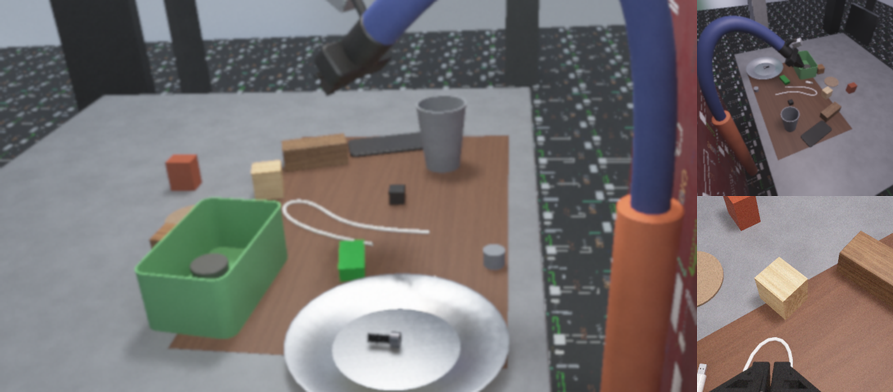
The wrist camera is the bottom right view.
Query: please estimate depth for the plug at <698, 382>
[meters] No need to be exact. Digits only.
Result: 0.31
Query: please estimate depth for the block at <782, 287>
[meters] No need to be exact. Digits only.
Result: 0.32
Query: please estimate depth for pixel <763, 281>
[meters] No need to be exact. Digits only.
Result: 0.33
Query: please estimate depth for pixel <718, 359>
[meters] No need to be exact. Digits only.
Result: 0.33
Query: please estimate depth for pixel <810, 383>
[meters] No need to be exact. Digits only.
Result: 0.10
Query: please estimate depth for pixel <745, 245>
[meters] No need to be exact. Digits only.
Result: 0.42
